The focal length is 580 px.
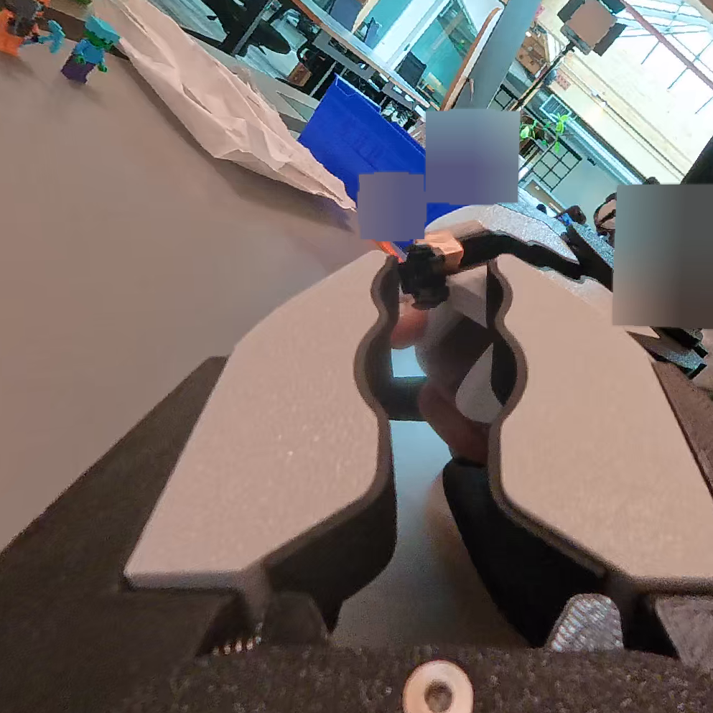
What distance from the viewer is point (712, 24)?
419.9cm

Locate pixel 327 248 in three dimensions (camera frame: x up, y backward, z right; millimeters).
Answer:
(99, -512, -20)

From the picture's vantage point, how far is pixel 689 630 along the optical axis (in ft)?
0.186

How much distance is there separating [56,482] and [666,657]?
0.181 metres

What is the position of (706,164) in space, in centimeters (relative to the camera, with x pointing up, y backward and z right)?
(7.8, -20.7, 14.2)

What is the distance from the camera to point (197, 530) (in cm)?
7.3

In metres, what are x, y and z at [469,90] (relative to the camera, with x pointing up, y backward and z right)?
(0.522, -1.057, 0.227)

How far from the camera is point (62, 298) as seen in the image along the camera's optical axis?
25.3cm

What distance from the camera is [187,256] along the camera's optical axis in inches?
13.42

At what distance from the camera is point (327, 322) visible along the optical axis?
0.338ft

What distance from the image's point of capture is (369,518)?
7.3 centimetres

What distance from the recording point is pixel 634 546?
0.064 meters

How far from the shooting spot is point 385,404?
10.98 inches
